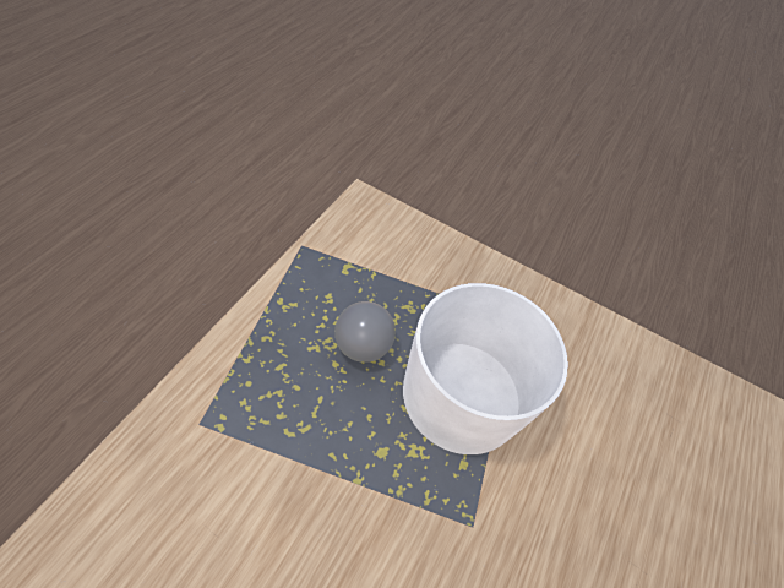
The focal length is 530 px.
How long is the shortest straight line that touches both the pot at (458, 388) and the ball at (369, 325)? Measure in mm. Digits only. 23
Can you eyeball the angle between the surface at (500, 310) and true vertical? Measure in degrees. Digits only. 3
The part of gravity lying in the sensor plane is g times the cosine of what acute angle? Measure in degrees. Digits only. 54
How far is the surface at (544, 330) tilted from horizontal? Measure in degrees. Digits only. 88
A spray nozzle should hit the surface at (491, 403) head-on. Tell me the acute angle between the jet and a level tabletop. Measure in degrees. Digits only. 90
